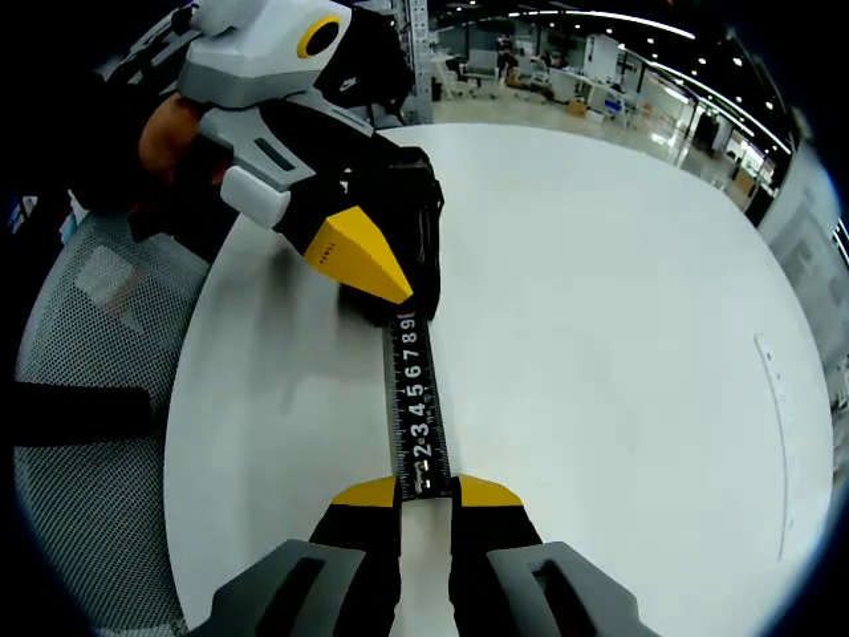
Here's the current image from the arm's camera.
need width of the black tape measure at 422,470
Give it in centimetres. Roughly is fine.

2 centimetres

